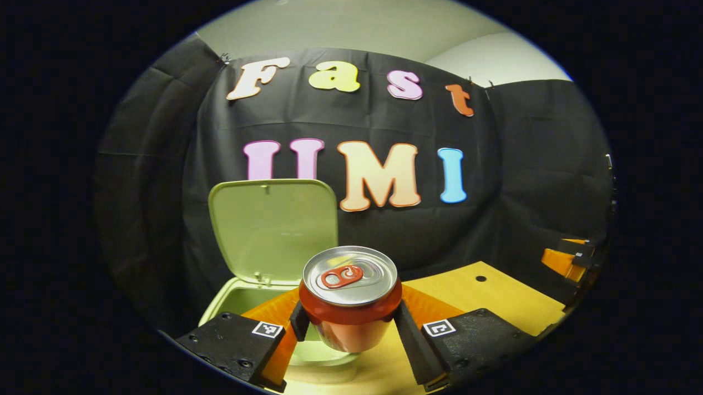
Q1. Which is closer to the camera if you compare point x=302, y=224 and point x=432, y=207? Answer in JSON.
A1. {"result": "point x=302, y=224"}

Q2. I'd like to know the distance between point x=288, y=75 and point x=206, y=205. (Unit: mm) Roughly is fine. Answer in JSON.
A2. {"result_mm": 728}

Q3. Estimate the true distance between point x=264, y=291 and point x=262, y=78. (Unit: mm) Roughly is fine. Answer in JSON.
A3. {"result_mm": 889}

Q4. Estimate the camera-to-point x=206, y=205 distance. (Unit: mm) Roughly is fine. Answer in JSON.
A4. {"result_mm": 547}

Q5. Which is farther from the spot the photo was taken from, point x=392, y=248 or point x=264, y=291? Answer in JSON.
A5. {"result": "point x=392, y=248"}

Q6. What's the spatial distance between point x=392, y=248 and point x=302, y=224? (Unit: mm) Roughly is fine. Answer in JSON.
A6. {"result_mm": 557}

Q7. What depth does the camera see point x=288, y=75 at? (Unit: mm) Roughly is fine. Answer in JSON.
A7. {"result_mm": 558}

